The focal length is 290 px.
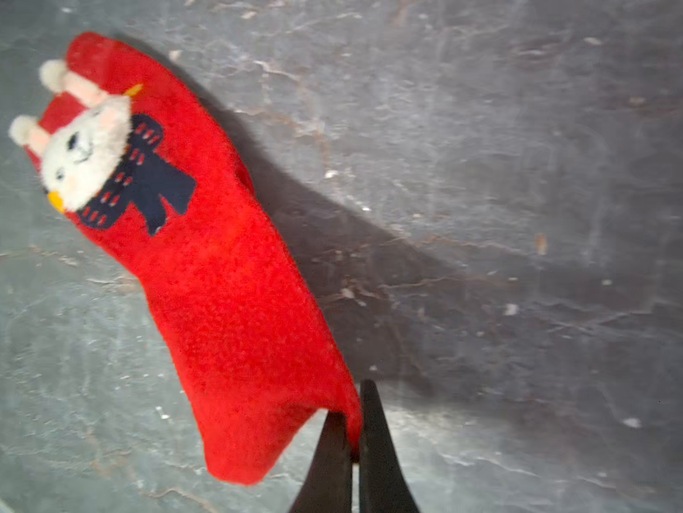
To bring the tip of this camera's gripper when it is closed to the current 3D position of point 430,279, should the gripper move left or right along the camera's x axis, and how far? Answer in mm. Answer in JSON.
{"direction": "right", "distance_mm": 33}

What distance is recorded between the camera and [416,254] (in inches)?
4.60

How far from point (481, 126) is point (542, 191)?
3.2cm

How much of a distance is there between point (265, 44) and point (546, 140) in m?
0.123

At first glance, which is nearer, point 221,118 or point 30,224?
point 221,118

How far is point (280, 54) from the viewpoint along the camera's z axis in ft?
0.415

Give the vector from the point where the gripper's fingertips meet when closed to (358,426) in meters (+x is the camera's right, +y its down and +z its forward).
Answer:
(0.002, -0.003, -0.013)

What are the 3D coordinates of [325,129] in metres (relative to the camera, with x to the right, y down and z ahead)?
(-0.007, -0.051, 0.123)

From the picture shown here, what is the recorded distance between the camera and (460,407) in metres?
0.116

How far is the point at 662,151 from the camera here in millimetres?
94

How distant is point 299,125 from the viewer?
0.126 metres

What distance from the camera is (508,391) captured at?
4.37 inches

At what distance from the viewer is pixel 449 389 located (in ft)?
0.383

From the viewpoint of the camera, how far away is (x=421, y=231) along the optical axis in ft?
0.380

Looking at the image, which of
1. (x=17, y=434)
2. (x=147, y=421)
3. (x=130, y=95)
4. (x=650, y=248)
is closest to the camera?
(x=650, y=248)

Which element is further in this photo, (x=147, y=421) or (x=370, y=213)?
(x=147, y=421)

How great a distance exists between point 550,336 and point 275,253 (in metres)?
0.110

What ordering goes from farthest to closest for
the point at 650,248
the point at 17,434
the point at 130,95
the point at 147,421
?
the point at 17,434 > the point at 147,421 > the point at 130,95 > the point at 650,248

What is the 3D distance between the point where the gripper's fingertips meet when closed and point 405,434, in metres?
0.042

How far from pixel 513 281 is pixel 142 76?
18.1cm

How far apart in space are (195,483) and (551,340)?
179 mm

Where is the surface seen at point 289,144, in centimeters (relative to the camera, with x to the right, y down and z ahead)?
(-2.3, -4.7, 12.8)

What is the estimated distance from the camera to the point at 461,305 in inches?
4.47

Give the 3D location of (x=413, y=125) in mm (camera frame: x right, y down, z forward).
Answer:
(29, -49, 114)

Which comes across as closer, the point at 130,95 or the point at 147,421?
the point at 130,95

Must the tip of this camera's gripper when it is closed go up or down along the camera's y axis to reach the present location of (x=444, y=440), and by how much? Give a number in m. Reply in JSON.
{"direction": "down", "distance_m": 0.022}

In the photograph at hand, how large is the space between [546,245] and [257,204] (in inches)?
4.50
